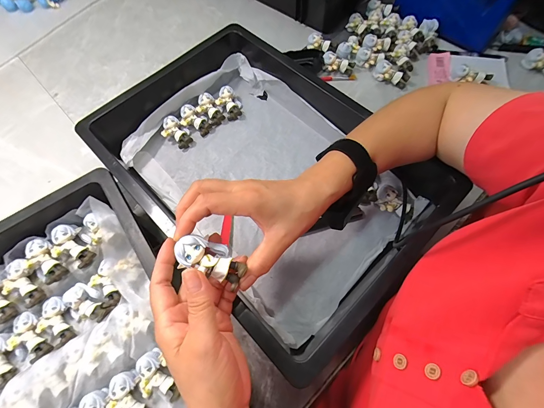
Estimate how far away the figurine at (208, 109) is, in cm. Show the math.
Edges: (199, 96), (222, 122)
Physical size ≈ 6.0 cm
Size in the image = √((222 - 199)² + (122 - 96)²) = 35 px
Focal length ≈ 280 px
Distance from the camera = focal length × physical size / size in the image = 280 × 6.0 / 35 = 48.0 cm
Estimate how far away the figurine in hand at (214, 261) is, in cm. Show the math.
Edges: (174, 246), (245, 273)
Physical size ≈ 6.5 cm
Size in the image = √((245 - 174)² + (273 - 246)²) = 76 px
Distance from the camera = focal length × physical size / size in the image = 280 × 6.5 / 76 = 23.9 cm
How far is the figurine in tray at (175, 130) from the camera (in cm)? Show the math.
Edges: (163, 120), (192, 142)
Physical size ≈ 6.1 cm
Size in the image = √((192 - 163)² + (142 - 120)²) = 36 px
Distance from the camera = focal length × physical size / size in the image = 280 × 6.1 / 36 = 47.4 cm
